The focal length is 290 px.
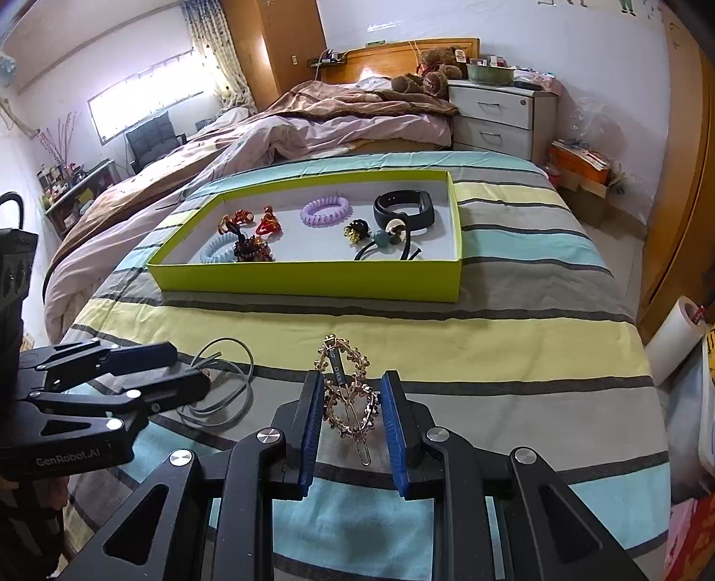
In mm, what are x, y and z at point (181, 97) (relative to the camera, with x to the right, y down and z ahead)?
(-1696, -1931, 1998)

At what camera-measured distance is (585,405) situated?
0.368 ft

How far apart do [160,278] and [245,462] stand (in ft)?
0.798

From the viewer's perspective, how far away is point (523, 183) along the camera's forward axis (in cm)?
29.7

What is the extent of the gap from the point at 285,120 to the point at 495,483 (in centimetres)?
102.2

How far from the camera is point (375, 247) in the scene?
23.5cm

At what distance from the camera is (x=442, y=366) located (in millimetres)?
151

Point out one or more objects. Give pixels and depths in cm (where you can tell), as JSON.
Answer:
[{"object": "gold hair clip", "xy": [347, 397], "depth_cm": 12.9}, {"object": "grey-blue hair tie", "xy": [229, 392]}, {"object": "white nightstand", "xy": [499, 115], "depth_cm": 92.7}, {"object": "lime-green tray", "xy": [314, 285], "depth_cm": 19.6}]

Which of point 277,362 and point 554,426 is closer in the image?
point 554,426

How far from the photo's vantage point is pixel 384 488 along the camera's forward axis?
0.107 meters

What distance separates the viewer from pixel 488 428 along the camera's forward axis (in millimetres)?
120

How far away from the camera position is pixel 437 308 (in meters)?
0.182

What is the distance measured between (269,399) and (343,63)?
2.488m

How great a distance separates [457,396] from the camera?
0.449ft

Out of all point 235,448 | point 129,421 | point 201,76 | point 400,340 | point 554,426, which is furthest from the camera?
point 201,76

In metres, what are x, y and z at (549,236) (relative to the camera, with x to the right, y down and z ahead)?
(0.171, -0.050, 0.215)

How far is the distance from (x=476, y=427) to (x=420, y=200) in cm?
19.8

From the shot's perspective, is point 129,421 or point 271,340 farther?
point 271,340
